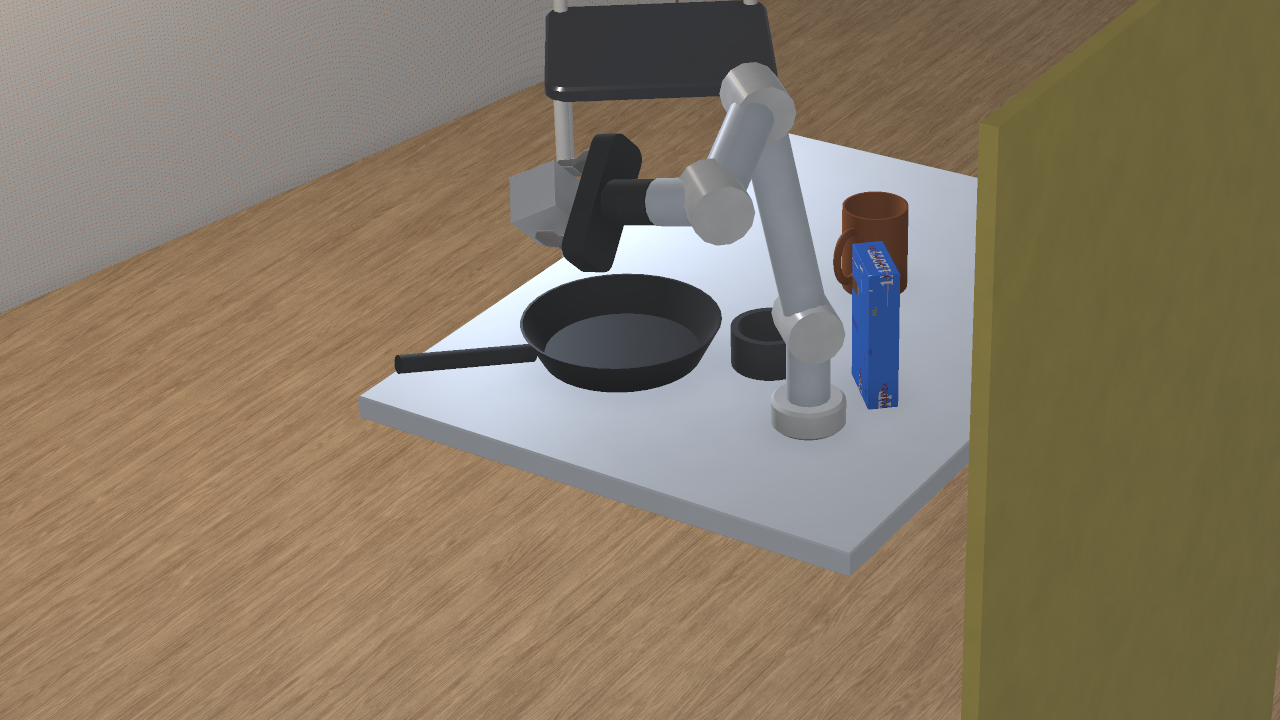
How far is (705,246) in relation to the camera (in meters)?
3.490

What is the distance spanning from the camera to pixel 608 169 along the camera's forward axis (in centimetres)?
283.2

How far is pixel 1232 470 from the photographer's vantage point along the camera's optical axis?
3.346 metres

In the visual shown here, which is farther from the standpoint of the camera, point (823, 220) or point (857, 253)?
point (823, 220)

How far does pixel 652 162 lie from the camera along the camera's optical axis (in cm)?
588.0

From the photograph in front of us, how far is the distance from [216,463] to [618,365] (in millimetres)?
1777

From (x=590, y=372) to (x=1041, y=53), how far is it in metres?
3.433

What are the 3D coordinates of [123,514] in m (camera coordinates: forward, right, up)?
(4.685, -0.890, -0.266)

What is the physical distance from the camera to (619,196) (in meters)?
2.805

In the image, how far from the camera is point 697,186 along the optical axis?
107.73 inches

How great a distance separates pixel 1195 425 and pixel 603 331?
711 mm

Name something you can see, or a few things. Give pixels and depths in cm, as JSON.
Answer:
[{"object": "pan", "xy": [602, 334], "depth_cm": 328.2}, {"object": "cube", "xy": [542, 199], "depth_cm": 285.7}]

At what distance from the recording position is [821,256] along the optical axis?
3.455m

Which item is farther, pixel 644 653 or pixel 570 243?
pixel 644 653

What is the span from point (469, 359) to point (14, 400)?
2.143 m

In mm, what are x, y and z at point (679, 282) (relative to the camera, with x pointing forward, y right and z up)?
(3307, 48, 94)

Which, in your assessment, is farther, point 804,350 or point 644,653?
point 644,653

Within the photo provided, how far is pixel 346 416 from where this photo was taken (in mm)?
4957
